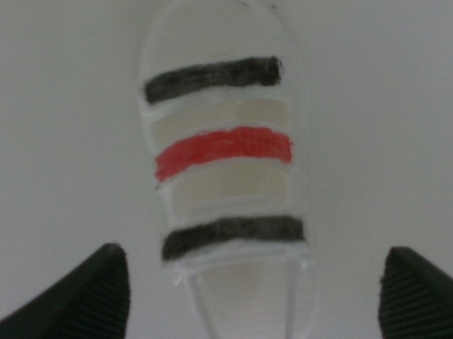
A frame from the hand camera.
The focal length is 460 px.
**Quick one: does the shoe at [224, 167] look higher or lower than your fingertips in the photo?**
Higher.

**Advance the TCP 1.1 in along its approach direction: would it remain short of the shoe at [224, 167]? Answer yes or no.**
Yes.

